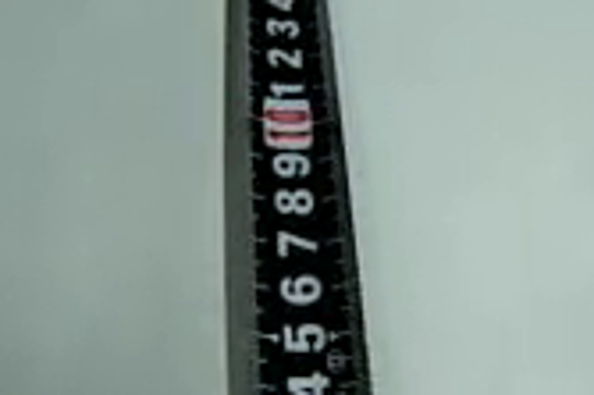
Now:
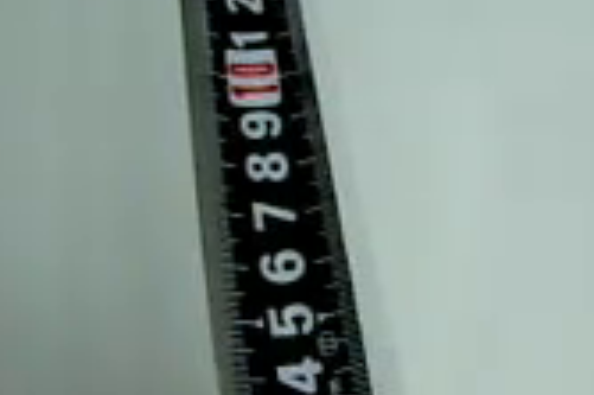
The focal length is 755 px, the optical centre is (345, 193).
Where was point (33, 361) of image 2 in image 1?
[51, 287]
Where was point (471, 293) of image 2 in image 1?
[452, 264]
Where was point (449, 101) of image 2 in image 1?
[447, 106]
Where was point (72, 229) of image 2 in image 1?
[104, 179]
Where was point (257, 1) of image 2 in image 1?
[290, 6]
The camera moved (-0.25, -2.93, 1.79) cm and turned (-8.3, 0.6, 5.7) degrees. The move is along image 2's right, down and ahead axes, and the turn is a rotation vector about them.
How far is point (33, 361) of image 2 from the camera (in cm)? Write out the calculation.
In image 1: (51, 287)
Lens distortion: too large to triangulate
Estimated depth ≈ 14.0 cm
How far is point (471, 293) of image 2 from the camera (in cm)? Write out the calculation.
In image 1: (452, 264)
Lens distortion: small
With the camera's turn undone = (452, 264) rotated by (8.3, -0.6, -5.7) degrees = (445, 144)
Shift in y = 144 - 293 = -149 px
Pixels from centre = 144 - 193 = -49 px
Depth = (focal length * move down - pixels from centre * move ahead) / shift = (755 * (-2.93) - (-49) * 1.79) / (-149) = (-2212.15 - (-87.71)) / (-149) = -2124.44 / (-149) = 14.3 cm
